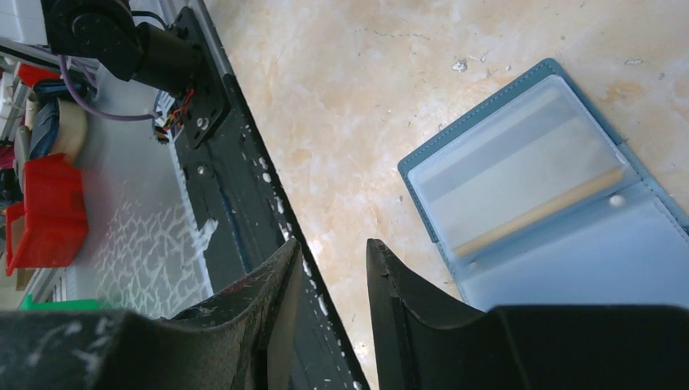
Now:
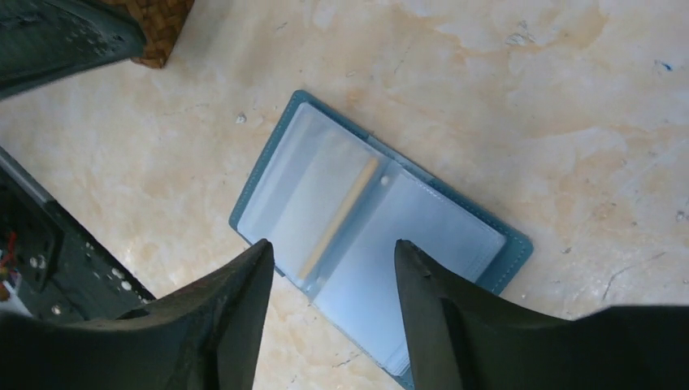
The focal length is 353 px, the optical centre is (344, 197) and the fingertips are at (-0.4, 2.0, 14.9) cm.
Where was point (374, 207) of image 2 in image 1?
[585, 224]
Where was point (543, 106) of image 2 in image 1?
out of view
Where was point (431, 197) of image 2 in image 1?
[678, 242]
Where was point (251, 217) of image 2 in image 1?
[429, 170]
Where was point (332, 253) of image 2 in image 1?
[504, 248]
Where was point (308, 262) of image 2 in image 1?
[470, 243]
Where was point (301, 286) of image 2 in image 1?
[450, 261]
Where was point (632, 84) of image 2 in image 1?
out of view
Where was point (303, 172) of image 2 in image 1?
[516, 149]
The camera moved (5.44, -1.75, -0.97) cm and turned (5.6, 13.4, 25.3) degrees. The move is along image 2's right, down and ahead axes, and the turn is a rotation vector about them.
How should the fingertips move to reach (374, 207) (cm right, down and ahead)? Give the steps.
Match in image 1: (585, 224)
Lens distortion: small
Corrected for the turn = (585, 224) rotated by (-5.6, -13.4, -25.3) degrees = (478, 176)
Parallax in x = 478 - 374 = 104 px
Pixels from centre = 478 - 344 = 134 px
Depth = (focal length * move right - pixels from centre * move ahead) / parallax = (353 * 5.44 - 134 * (-0.97)) / 104 = (1920.32 - (-129.98)) / 104 = 2050.3 / 104 = 19.7 cm
Right of the camera = (x - centre x) * depth / focal length = (374 - 344) * 19.7 / 353 = 1.7 cm
Down from the camera = (y - centre y) * depth / focal length = (207 - 197) * 19.7 / 353 = 0.6 cm
Offset = (right, down, depth) - fingertips = (1.7, 0.6, 19.7) - (-0.4, 2.0, 14.9) = (2.1, -1.4, 4.8) cm
Would closing now pinch that exact spot? no
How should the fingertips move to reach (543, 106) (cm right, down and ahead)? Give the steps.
Match in image 1: out of view, so can't triangulate
Estimated depth: about 16.1 cm
Right of the camera = (x - centre x) * depth / focal length = (543 - 344) * 16.1 / 353 = 9.1 cm
Down from the camera = (y - centre y) * depth / focal length = (106 - 197) * 16.1 / 353 = -4.2 cm
Offset = (right, down, depth) - fingertips = (9.1, -4.2, 16.1) - (-0.4, 2.0, 14.9) = (9.5, -6.2, 1.2) cm
Would closing now pinch that exact spot? no
